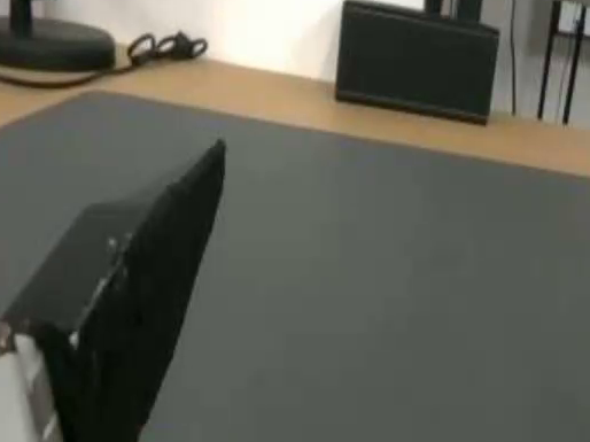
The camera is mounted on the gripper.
* **the spot at pixel (526, 87) camera range:** 112.9 in
* **depth of the spot at pixel (307, 115):** 24.5 in
* **the spot at pixel (165, 316) observed depth:** 4.4 in
* **camera proximity the spot at pixel (483, 40) vs the spot at pixel (6, 115):** the spot at pixel (6, 115)
* **the spot at pixel (6, 115) to the spot at pixel (483, 40) straight line:** 20.2 in
* **shallower of the spot at pixel (289, 194) and the spot at pixel (246, 305):** the spot at pixel (246, 305)
